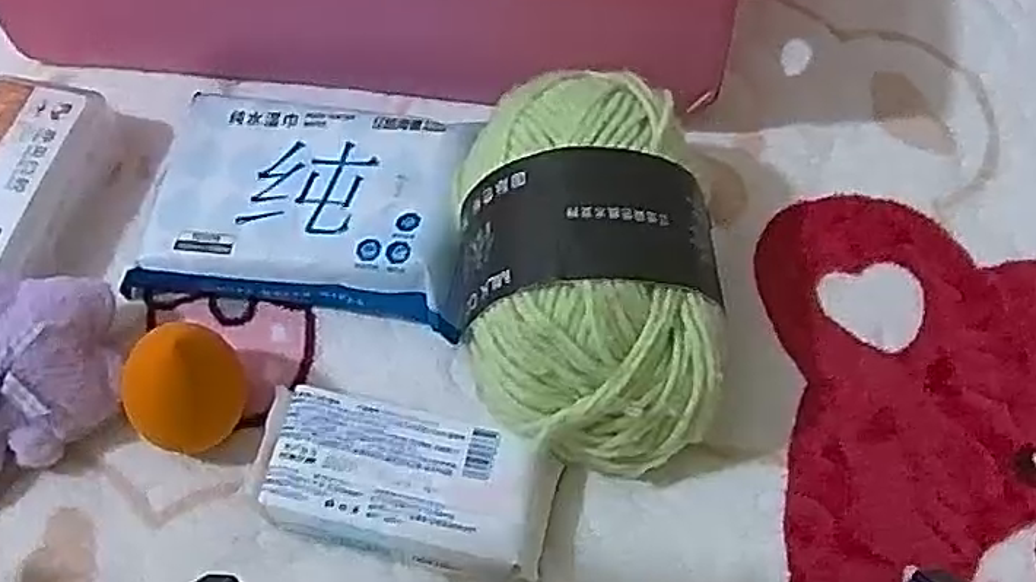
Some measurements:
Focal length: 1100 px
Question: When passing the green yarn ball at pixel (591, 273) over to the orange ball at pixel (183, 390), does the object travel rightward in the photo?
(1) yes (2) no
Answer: 2

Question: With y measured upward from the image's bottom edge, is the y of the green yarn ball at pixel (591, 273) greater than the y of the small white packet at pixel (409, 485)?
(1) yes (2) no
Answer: 1

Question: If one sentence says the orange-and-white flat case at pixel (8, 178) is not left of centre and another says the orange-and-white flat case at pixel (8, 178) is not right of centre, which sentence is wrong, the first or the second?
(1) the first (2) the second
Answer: 1

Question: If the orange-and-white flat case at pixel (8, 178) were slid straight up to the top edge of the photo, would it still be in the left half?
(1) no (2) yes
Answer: 2

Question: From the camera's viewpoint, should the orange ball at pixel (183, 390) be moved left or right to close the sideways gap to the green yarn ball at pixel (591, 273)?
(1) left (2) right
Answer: 2

